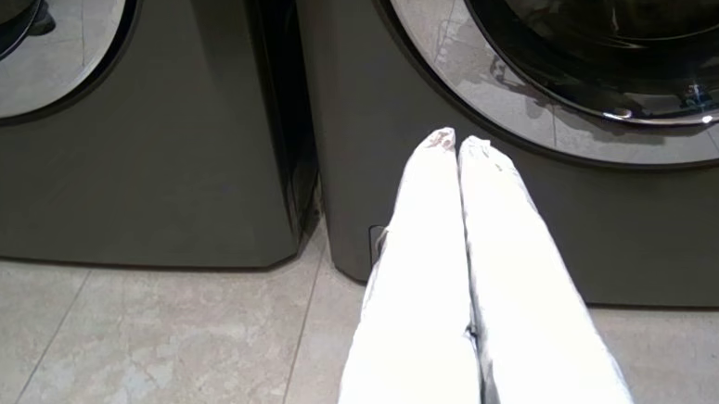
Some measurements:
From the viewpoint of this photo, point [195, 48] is 60.8 cm away.
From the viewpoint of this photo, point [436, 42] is 53.5 cm away.
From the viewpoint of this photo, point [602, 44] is 52.4 cm away.
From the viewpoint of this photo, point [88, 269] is 92.2 cm away.
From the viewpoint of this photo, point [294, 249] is 88.5 cm away.
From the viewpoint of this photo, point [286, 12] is 66.9 cm away.
